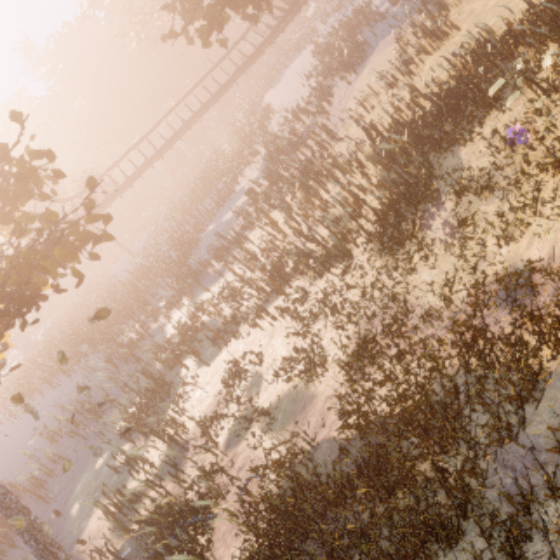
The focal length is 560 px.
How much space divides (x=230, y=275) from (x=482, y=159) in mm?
12986

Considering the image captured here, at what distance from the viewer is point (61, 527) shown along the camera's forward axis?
20743 millimetres

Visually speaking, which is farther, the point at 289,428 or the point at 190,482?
the point at 190,482

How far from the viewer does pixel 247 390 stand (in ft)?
55.0

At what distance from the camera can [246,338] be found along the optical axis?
1923 cm

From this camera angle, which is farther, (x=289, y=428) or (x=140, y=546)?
(x=140, y=546)

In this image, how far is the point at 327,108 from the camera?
2872 centimetres

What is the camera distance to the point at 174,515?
607 inches

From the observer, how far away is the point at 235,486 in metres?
13.4

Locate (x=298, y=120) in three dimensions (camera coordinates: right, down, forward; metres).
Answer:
(1.07, -9.20, 30.64)

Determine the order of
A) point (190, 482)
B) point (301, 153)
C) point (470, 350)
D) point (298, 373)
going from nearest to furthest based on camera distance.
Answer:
point (470, 350) < point (298, 373) < point (190, 482) < point (301, 153)

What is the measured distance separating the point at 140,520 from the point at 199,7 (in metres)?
17.9

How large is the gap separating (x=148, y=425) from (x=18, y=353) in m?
55.7

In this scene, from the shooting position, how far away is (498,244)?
11.3 meters

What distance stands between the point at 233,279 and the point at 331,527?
561 inches

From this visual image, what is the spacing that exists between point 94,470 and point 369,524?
47.7ft

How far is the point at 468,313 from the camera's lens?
1089 cm

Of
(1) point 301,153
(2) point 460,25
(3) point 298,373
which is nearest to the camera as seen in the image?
(3) point 298,373

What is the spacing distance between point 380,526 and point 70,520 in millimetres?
14427

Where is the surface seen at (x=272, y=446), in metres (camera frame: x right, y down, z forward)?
(-0.12, 3.68, 13.93)

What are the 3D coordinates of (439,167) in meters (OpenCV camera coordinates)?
(4.54, -3.24, 15.21)

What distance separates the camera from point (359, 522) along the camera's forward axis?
1009cm
